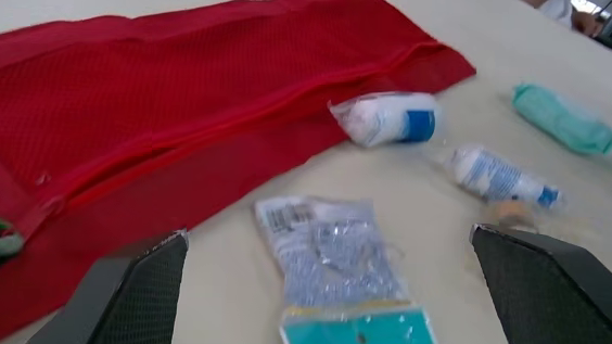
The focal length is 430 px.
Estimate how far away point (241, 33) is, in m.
0.337
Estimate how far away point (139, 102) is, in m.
0.250
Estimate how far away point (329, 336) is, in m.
0.185
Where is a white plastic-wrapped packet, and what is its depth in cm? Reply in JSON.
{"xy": [373, 118], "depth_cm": 28.6}
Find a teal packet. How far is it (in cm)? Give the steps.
Location: (566, 120)
Endpoints: (515, 87), (610, 150)
Size in the image = √((610 - 515)² + (150 - 87)²) = 114 px
Real size ≈ 9.4 cm
Depth = focal length × real size / size in the image = 430 × 9.4 / 114 = 35.5 cm
